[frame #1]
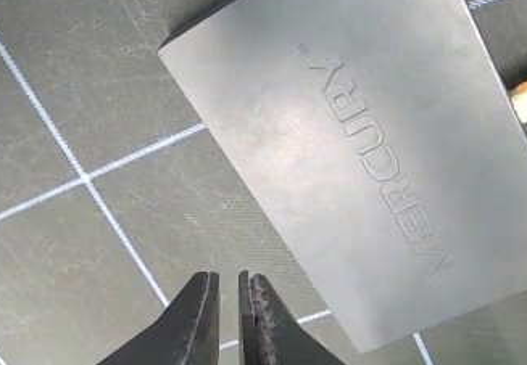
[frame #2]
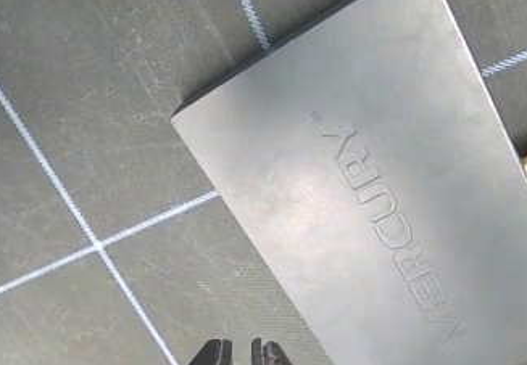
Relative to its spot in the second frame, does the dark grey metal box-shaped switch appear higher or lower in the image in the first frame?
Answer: Higher.
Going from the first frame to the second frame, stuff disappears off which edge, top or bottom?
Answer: Bottom.
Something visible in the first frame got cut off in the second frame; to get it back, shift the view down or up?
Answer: Down.
